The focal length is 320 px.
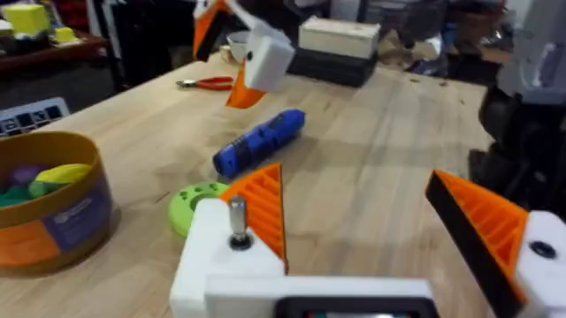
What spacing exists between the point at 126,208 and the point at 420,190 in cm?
40.5

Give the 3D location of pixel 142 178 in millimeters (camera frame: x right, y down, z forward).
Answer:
(-197, 24, 461)

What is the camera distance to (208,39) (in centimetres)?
41.4

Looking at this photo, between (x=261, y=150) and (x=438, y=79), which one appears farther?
(x=438, y=79)

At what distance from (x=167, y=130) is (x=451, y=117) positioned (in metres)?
0.575

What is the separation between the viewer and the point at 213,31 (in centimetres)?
40.9

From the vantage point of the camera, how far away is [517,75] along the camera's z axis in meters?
0.341

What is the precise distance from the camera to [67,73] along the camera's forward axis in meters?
3.105

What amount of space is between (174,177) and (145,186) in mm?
41

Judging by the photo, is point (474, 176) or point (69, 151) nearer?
point (69, 151)

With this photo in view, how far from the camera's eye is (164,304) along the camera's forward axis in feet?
1.004

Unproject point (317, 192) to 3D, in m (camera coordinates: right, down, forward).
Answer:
(0.052, 0.042, 0.455)

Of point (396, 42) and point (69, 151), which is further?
point (396, 42)

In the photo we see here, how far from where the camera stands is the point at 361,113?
673 mm

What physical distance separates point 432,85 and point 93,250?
0.823m

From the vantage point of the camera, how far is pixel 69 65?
3270 millimetres

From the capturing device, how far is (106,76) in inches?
121.13

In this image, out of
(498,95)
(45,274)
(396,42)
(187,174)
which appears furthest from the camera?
(396,42)

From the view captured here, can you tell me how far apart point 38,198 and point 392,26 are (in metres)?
1.671

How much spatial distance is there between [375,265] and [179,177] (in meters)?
0.290

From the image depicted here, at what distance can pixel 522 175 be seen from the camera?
15.13 inches

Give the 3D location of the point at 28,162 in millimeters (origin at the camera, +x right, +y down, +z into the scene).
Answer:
(-288, 1, 368)

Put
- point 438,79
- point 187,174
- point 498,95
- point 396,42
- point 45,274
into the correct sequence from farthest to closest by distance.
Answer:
point 396,42 → point 438,79 → point 187,174 → point 498,95 → point 45,274
